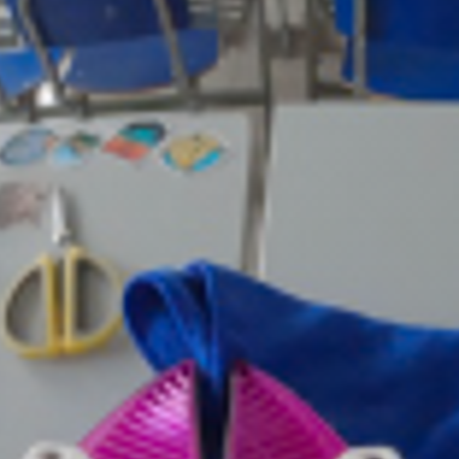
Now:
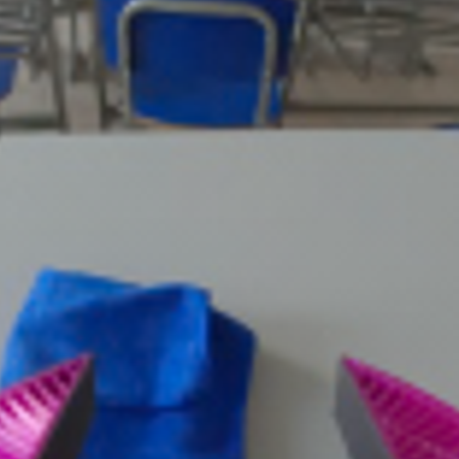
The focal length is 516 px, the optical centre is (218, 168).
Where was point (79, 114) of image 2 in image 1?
[285, 92]
